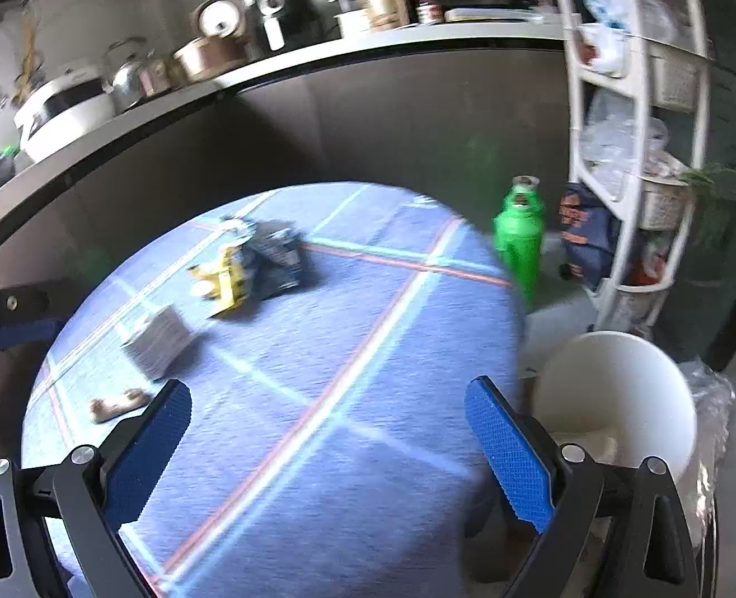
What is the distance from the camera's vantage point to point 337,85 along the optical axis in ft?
3.110

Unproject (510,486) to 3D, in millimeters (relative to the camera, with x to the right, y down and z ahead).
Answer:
(39, 49, 76)

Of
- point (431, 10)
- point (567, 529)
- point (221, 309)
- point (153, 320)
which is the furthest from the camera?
point (431, 10)

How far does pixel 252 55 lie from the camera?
3.662 feet

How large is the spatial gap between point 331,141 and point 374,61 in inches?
12.62

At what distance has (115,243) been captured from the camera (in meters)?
0.626

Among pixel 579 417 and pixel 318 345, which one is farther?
pixel 579 417

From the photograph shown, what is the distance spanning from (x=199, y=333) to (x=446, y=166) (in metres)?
1.019

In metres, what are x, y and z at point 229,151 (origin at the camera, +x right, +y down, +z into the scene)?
(-0.479, -0.520, 1.061)

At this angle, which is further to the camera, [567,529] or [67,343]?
[67,343]

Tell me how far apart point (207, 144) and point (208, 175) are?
0.109 m

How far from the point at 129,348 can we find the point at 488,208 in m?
1.192

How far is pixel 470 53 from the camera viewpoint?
82.0 cm

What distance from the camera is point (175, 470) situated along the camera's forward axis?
0.190 meters

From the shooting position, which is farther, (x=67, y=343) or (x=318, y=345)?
(x=67, y=343)

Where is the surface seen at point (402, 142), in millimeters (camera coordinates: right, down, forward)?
(124, -514, 1051)

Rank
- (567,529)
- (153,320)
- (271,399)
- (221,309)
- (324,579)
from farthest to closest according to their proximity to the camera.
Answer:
1. (221,309)
2. (153,320)
3. (271,399)
4. (324,579)
5. (567,529)

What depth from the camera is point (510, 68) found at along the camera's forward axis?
824 millimetres

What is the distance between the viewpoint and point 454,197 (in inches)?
45.85

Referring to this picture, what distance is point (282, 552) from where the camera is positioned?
145 mm

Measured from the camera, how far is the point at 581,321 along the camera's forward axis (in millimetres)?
898

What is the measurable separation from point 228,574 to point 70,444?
0.688 ft

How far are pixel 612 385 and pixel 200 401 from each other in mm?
446
